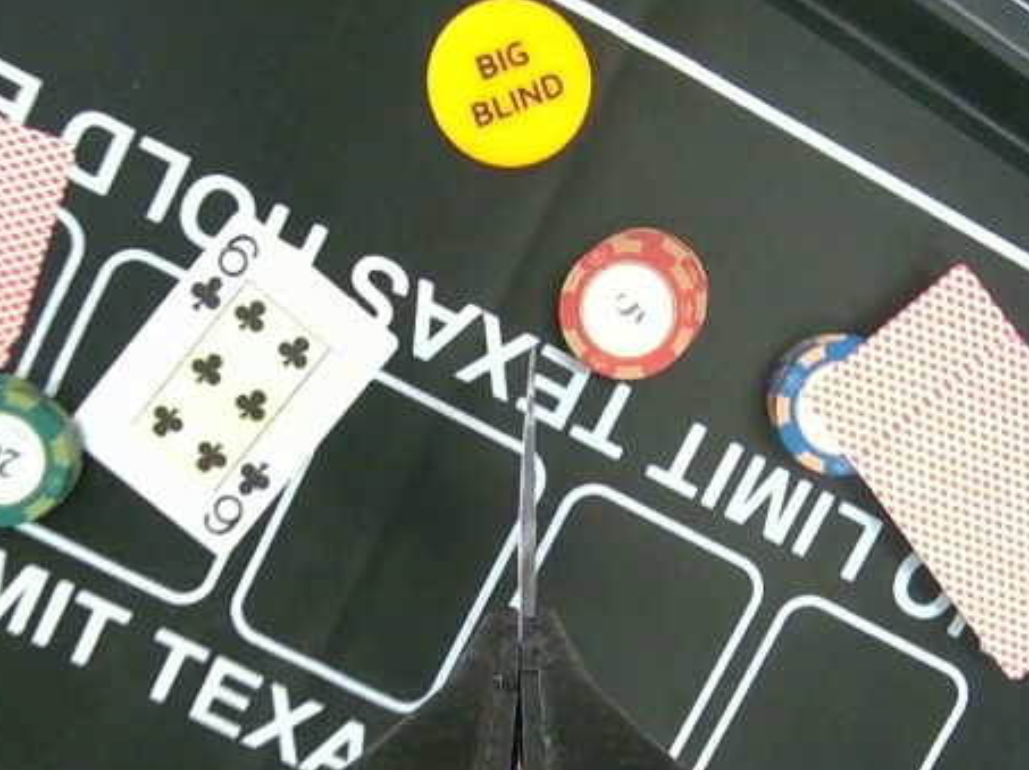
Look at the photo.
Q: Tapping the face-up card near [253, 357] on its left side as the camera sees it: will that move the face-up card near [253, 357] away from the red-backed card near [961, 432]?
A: no
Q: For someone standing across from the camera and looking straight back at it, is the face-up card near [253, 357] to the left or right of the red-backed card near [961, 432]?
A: right
